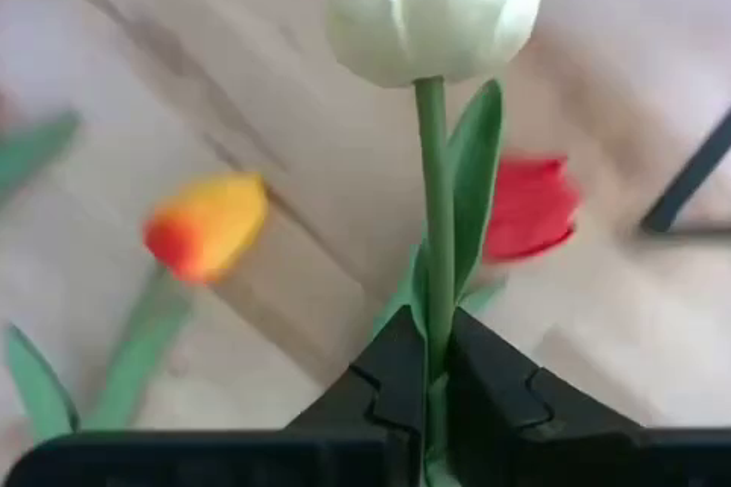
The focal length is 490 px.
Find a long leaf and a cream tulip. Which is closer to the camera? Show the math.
Long leaf: at (163, 310), depth: about 20.7 cm
Cream tulip: at (416, 28), depth: about 8.1 cm
Comparison: 8.1 < 20.7
Answer: cream tulip
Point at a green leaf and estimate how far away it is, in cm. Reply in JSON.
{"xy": [52, 411], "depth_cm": 19.8}
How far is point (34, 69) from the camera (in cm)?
19.8
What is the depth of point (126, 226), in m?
0.204
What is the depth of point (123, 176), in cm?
20.2
